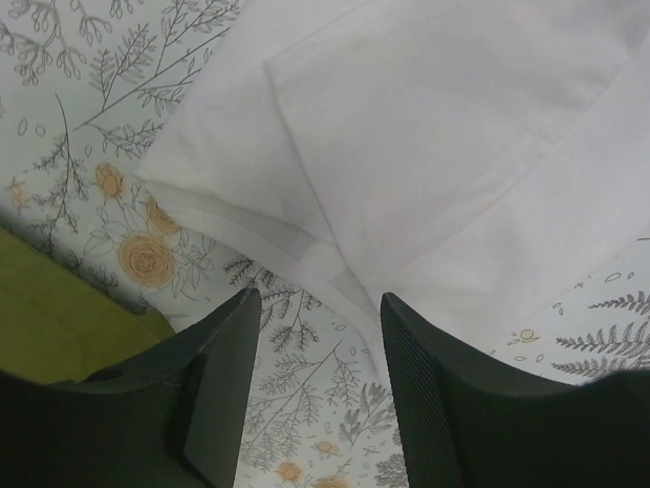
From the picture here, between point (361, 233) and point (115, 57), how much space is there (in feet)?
0.546

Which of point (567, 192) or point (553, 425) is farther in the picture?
point (567, 192)

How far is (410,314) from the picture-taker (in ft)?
0.379

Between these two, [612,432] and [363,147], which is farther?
[363,147]

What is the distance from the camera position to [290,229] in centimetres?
24.8

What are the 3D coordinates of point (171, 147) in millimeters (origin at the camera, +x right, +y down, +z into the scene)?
(-86, -54, 229)

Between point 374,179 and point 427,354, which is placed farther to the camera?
point 374,179

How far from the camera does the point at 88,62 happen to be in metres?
0.223

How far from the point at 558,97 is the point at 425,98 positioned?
6.5 cm

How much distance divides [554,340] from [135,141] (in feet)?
0.932

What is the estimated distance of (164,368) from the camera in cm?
7.7

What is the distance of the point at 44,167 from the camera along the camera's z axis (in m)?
0.252

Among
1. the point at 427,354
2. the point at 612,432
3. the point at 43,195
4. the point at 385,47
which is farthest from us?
the point at 43,195

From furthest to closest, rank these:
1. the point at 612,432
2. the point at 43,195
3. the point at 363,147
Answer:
1. the point at 43,195
2. the point at 363,147
3. the point at 612,432

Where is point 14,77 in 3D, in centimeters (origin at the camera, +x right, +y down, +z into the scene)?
(-17.7, -9.5, 23.1)

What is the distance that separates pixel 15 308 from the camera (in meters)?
0.213

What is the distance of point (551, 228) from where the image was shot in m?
0.231

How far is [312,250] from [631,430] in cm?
21.5

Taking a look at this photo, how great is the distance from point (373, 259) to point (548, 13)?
151mm

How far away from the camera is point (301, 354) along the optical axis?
287 millimetres

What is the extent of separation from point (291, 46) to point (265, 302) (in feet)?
0.507

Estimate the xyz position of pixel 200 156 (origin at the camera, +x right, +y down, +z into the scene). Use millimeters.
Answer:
(-71, -49, 233)

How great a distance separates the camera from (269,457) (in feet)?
1.097
